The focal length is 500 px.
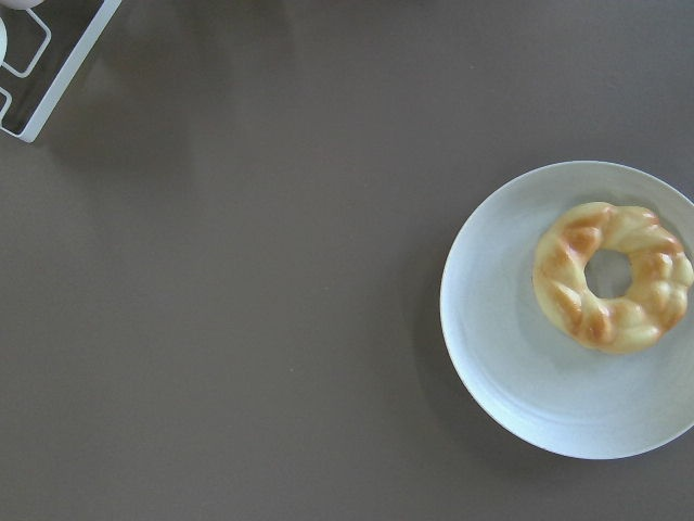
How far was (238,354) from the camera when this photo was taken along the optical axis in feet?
1.23

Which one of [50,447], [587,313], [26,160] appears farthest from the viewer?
[26,160]

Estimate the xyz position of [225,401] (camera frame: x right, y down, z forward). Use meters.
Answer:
(-0.090, 0.101, 0.371)

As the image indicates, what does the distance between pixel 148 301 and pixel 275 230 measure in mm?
110

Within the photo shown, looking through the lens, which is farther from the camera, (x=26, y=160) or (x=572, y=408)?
(x=26, y=160)

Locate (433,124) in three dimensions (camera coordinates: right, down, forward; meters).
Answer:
(0.065, -0.106, 0.386)

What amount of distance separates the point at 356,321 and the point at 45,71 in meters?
0.32

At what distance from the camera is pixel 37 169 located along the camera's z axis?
1.304ft

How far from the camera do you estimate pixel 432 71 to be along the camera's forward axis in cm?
39.0

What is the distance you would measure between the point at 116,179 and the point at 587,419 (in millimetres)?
391

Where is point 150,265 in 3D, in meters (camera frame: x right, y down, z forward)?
(-0.150, 0.001, 0.385)

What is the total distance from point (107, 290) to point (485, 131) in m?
0.31

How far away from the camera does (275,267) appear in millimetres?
380

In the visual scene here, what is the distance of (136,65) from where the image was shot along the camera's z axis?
403 mm

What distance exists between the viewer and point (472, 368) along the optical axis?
35.8 cm

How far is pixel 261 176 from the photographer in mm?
388

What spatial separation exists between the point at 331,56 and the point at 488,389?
0.28m

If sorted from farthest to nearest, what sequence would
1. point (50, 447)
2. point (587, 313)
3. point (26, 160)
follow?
point (26, 160), point (50, 447), point (587, 313)

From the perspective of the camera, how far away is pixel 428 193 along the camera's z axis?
381mm

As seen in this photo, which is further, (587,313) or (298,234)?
(298,234)

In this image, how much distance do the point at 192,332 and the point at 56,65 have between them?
24.0 centimetres

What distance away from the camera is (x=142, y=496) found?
366 mm

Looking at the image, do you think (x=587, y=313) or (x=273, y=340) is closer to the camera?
(x=587, y=313)
